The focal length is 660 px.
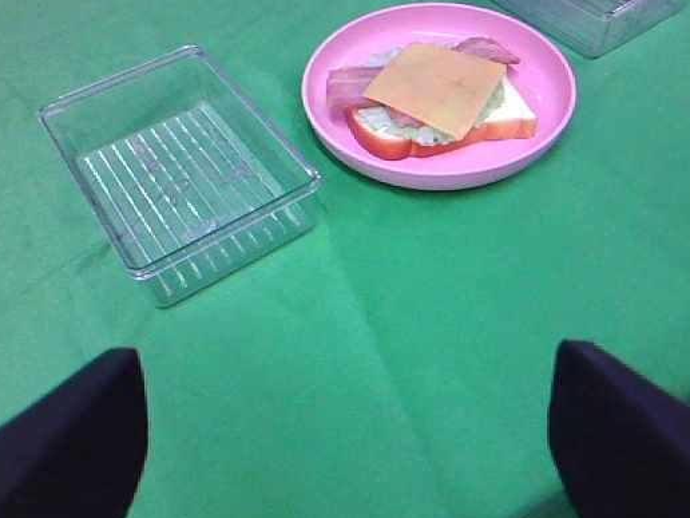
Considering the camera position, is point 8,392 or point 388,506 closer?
point 388,506

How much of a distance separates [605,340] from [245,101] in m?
0.294

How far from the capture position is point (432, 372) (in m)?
0.395

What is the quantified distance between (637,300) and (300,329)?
0.212m

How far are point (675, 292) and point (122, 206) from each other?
0.382 metres

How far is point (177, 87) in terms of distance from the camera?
0.535 meters

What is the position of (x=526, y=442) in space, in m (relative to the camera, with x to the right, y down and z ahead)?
(0.098, 0.099, 0.368)

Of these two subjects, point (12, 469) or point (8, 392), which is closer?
point (12, 469)

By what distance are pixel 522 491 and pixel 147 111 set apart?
1.289 ft

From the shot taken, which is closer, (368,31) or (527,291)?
(527,291)

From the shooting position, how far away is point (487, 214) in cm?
46.5

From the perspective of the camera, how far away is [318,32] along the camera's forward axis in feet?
1.992

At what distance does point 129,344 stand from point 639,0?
0.478m

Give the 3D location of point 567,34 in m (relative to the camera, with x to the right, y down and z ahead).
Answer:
(0.195, -0.197, 0.572)

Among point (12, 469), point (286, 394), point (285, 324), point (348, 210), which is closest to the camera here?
point (12, 469)

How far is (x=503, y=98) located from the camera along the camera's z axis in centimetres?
50.1

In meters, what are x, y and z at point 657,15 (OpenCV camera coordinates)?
(0.275, -0.214, 0.574)

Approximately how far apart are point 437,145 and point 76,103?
0.898ft

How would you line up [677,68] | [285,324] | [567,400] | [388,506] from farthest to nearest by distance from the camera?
[677,68], [285,324], [388,506], [567,400]

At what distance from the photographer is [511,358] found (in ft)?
1.307

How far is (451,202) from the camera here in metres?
0.474

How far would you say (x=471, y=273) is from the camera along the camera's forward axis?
1.430 feet

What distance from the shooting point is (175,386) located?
0.398m
